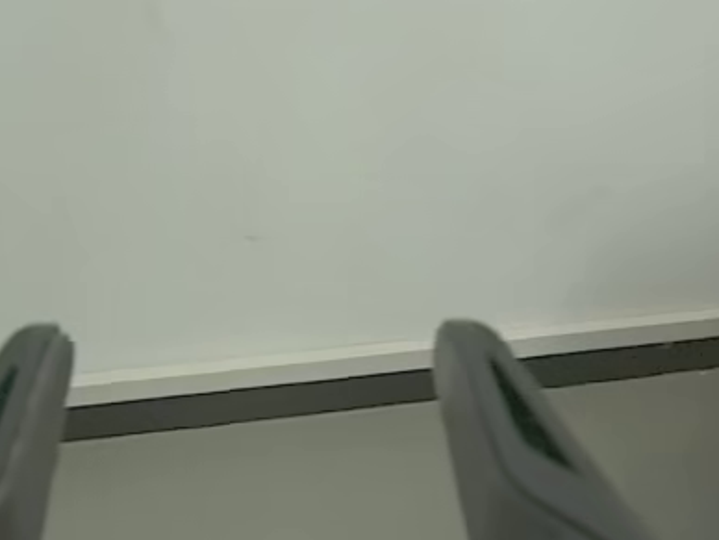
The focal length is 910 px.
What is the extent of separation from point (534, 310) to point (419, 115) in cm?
24.6

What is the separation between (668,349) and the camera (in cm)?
94.9

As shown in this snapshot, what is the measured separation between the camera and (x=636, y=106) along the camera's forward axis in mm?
780

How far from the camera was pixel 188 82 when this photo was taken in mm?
643

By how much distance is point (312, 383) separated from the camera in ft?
2.71

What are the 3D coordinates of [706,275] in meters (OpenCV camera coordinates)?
(0.329, 0.005, 0.915)

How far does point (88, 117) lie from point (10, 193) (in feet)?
0.27

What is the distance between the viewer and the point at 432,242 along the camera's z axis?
2.598 ft

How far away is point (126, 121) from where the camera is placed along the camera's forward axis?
0.64m

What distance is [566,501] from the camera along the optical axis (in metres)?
0.08

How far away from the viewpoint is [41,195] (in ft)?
2.14

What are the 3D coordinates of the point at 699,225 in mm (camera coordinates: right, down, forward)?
(308, -41, 876)

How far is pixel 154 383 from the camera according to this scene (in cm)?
76.7

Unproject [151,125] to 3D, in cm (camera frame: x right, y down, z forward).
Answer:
(-15.2, -10.7, 65.1)

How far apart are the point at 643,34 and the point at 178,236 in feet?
1.30

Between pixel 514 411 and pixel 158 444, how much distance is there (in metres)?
0.74
